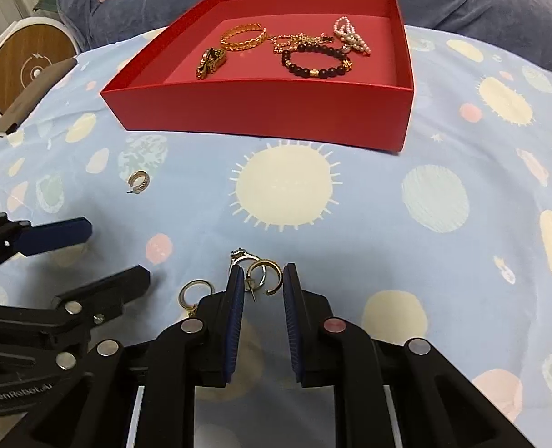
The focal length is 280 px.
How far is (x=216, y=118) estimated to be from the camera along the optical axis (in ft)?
0.60

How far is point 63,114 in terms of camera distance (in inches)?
10.93

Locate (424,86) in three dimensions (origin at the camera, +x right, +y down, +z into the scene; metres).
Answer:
(0.129, -0.114, 0.194)

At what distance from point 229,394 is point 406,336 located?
0.09m

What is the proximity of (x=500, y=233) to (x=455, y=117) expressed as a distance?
3.85 inches

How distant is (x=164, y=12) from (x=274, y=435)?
3.441 feet

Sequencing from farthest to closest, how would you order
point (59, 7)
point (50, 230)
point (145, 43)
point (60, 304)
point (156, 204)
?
point (59, 7) → point (145, 43) → point (156, 204) → point (50, 230) → point (60, 304)

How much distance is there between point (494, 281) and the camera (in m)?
0.12

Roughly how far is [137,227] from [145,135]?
92 millimetres

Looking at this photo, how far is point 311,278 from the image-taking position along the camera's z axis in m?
0.14

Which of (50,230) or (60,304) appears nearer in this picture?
(60,304)

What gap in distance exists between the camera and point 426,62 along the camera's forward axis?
0.21m

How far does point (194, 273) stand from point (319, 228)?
74mm

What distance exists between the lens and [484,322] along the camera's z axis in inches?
4.38

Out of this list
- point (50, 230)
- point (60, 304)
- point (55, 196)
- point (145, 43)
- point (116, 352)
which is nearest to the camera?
point (116, 352)

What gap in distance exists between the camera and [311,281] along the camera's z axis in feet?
0.46

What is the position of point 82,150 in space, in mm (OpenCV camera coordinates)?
(-198, -72, 229)

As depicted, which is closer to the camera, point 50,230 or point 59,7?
point 50,230

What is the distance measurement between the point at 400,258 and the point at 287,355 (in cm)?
7.6

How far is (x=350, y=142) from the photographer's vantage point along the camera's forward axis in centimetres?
17.0

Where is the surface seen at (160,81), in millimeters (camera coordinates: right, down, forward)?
(-122, -151, 252)

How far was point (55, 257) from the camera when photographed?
17.2cm

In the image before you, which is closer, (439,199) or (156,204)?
(439,199)
